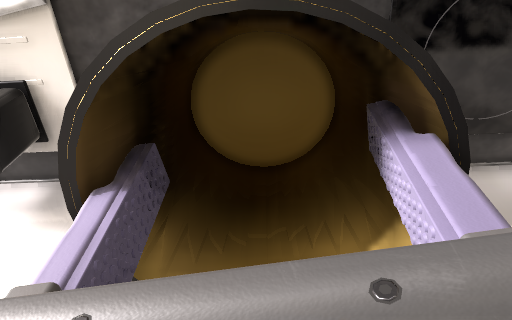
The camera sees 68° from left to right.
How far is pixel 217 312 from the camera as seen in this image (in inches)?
2.36

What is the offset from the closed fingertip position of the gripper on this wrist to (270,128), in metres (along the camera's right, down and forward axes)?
(0.005, -0.011, 0.049)

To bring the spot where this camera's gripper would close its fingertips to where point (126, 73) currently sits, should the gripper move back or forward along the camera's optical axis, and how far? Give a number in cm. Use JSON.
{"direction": "back", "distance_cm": 3.6}

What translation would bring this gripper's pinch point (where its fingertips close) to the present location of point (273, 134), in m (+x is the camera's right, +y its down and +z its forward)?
(0.007, -0.008, 0.051)

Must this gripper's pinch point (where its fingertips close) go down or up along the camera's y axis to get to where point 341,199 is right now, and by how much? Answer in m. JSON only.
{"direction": "down", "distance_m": 0.025}

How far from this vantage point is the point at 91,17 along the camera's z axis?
0.503m

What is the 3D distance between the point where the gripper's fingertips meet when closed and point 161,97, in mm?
48

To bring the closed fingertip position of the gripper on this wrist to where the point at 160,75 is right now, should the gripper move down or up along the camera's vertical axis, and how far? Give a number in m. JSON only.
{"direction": "up", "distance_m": 0.026}

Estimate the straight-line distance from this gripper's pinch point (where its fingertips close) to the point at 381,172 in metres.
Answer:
0.048

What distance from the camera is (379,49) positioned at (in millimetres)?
109

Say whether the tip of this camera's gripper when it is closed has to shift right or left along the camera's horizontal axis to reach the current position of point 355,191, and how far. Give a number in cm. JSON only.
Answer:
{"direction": "right", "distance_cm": 4.3}

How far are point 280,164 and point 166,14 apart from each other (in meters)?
0.129

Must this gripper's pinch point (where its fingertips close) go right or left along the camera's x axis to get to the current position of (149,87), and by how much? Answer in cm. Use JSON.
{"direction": "left", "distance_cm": 4.3}

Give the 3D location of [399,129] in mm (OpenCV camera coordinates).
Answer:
(46, -10, 120)

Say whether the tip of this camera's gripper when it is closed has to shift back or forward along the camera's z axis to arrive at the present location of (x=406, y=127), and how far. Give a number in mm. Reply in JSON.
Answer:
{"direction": "back", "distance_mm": 31}

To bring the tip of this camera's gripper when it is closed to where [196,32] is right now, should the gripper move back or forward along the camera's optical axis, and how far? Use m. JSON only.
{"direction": "back", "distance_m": 0.027}

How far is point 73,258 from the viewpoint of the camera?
0.324ft

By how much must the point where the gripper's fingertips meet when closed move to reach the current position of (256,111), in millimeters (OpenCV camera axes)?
(-2, -19, 44)

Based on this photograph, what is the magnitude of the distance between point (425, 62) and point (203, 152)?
0.416 feet

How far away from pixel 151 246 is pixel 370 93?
0.356ft
